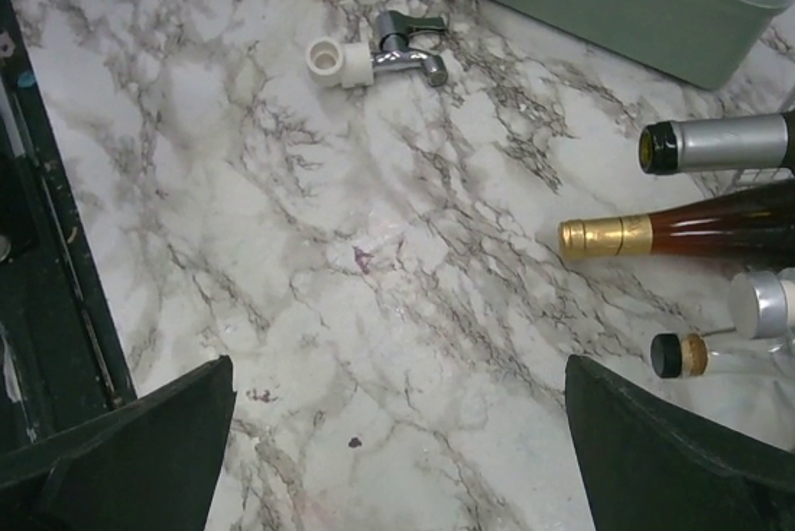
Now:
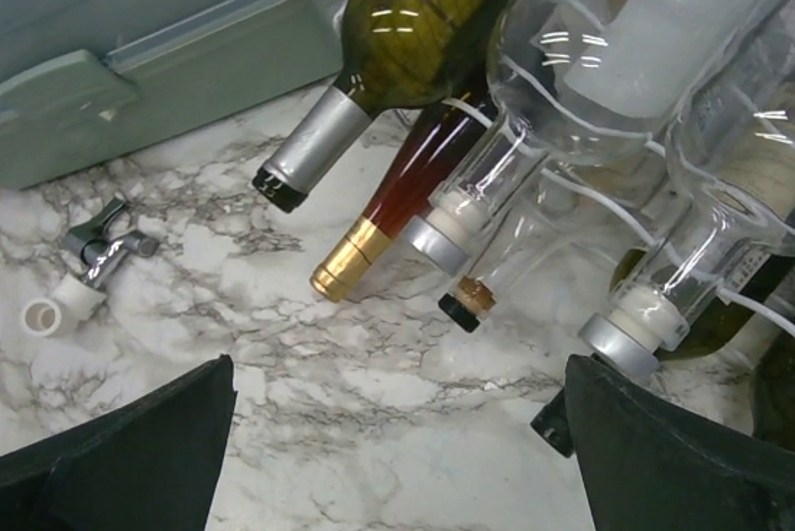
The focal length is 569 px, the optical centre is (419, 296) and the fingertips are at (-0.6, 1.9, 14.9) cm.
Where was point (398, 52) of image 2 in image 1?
out of view
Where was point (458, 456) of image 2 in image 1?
[548, 449]
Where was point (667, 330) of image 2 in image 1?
out of view
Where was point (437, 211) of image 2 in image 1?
[794, 286]
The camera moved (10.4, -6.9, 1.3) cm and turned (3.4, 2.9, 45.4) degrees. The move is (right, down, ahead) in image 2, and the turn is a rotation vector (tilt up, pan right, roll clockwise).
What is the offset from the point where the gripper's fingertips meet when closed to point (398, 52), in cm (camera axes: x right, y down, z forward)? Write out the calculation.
Same point in image 1: out of view, so can't triangulate
Estimated depth ≈ 28.2 cm
Right of the camera = (x - centre x) × depth / focal length = (398 - 419) × 28.2 / 569 = -1.0 cm
Down from the camera = (y - centre y) × depth / focal length = (52 - 296) × 28.2 / 569 = -12.1 cm
Offset = (right, down, depth) - fingertips = (-1.0, -12.1, 28.2) - (-0.6, 1.9, 14.9) = (-0.4, -14.0, 13.3) cm
Between the fingers? no
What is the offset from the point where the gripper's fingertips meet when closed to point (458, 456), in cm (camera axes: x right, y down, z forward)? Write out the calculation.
Same point in image 1: (548, 449)
Lens distortion: small
Without the rotation = (548, 449) rotated by (-3.4, -2.9, -45.4) degrees = (605, 353)
Shift in x = 605 - 458 = 147 px
Pixels from centre = 605 - 419 = 186 px
Depth = (focal length × move right - pixels from centre × move ahead) / shift = (569 × 10.4 - 186 × 1.3) / 147 = (5917.6 - 241.8) / 147 = 5675.8 / 147 = 38.6 cm
Right of the camera = (x - centre x) × depth / focal length = (458 - 419) × 38.6 / 569 = 2.6 cm
Down from the camera = (y - centre y) × depth / focal length = (456 - 296) × 38.6 / 569 = 10.9 cm
Offset = (right, down, depth) - fingertips = (2.6, 10.9, 38.6) - (-0.6, 1.9, 14.9) = (3.2, 9.0, 23.7) cm
Between the fingers? no
